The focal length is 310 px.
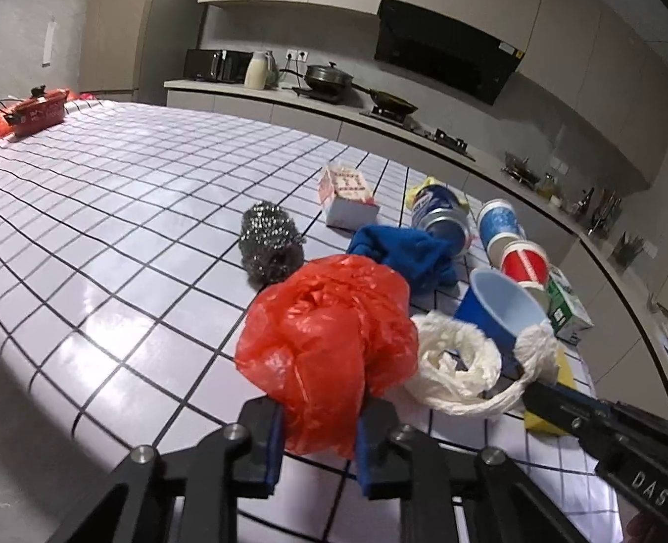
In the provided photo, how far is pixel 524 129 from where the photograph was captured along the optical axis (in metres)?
1.678

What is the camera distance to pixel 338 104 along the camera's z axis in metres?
1.752

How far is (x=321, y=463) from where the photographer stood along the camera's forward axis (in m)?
0.128

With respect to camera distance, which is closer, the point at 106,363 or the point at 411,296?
the point at 106,363

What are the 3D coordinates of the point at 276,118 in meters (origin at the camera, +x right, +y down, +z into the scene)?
(-0.326, -0.922, 1.621)

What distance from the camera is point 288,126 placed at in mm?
1640

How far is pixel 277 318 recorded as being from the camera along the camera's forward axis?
0.105 metres

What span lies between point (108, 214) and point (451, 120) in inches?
85.00

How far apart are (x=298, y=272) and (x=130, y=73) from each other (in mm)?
2284

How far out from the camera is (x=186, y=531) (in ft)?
0.119

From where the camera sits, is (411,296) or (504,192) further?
(504,192)

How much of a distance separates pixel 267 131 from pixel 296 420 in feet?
1.975

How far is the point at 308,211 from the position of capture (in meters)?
0.327

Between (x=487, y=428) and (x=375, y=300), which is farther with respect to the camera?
(x=487, y=428)

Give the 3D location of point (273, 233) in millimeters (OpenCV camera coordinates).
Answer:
(-42, -27, 209)

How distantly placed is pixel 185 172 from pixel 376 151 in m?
1.449

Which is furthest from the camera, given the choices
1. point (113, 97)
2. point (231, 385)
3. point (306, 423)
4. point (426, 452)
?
point (113, 97)

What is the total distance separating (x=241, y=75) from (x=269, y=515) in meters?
2.235

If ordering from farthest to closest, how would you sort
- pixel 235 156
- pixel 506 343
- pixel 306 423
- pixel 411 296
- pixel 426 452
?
pixel 235 156 > pixel 411 296 > pixel 506 343 > pixel 306 423 > pixel 426 452

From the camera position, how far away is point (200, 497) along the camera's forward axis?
0.046 meters

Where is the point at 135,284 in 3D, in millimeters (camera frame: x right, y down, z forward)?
(-140, 6, 181)

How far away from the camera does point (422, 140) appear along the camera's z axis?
151.2cm

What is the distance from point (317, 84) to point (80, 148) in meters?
1.674
